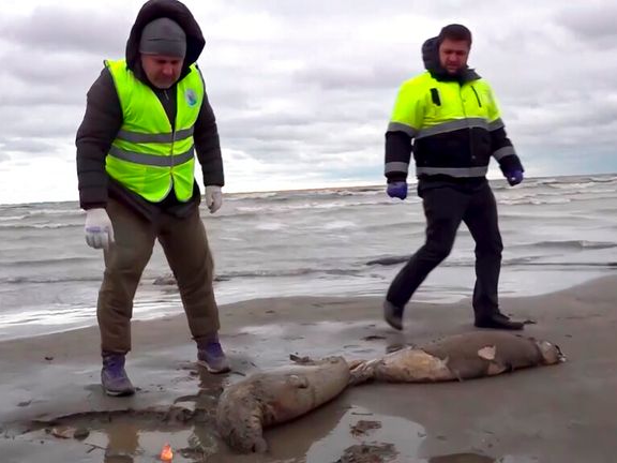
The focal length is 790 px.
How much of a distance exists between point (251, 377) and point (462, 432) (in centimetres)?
110

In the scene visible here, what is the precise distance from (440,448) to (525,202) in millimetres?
27495

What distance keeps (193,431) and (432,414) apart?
1.20 metres

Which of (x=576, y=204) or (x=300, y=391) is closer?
(x=300, y=391)

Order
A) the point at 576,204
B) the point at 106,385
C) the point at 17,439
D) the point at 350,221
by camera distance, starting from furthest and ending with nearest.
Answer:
the point at 576,204 → the point at 350,221 → the point at 106,385 → the point at 17,439

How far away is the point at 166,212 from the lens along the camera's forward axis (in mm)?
4707

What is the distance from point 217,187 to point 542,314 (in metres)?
3.23

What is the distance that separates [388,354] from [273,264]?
26.6 ft

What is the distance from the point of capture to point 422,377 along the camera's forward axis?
15.1 ft

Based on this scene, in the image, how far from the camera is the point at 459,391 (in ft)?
14.4

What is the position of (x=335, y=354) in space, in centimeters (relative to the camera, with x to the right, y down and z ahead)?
(19, 86, 556)

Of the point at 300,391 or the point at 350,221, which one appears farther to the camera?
the point at 350,221

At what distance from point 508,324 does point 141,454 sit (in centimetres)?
344

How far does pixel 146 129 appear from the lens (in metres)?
4.53

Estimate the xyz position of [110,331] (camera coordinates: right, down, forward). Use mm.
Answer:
(-1151, 583, 4594)

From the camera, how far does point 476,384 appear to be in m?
4.53

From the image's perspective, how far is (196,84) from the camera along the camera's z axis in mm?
4821

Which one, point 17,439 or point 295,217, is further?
point 295,217

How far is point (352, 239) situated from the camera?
1697 cm

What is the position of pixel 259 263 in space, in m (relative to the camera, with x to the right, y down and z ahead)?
(-0.83, 0.54, 13.48)

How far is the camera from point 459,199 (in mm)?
5931

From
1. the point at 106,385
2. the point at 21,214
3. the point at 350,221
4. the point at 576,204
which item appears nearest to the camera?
the point at 106,385

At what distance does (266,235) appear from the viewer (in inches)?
733
